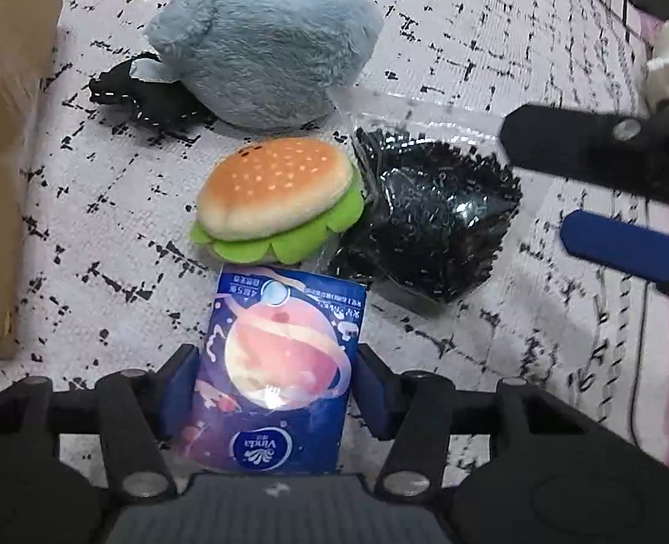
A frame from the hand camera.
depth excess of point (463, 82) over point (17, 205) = 8.8 cm
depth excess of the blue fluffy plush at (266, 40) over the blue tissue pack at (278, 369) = 2.4 cm
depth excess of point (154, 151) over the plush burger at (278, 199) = 4.2 cm
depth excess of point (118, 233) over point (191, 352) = 3.5 cm
